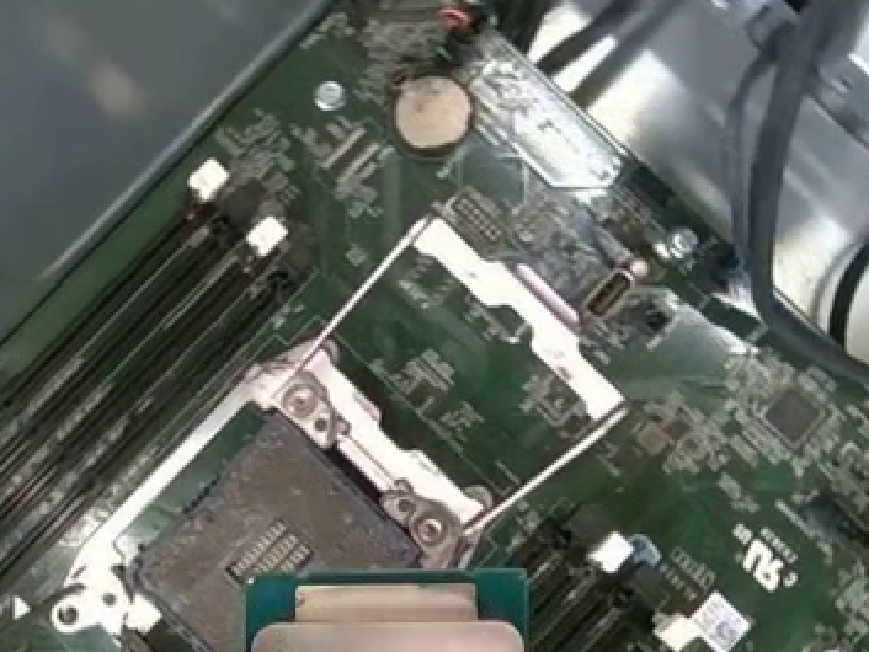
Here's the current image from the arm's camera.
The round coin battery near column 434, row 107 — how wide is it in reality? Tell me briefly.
Something like 0.8 inches.
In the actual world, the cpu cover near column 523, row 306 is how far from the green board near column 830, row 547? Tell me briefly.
Estimated: 4.0 inches.
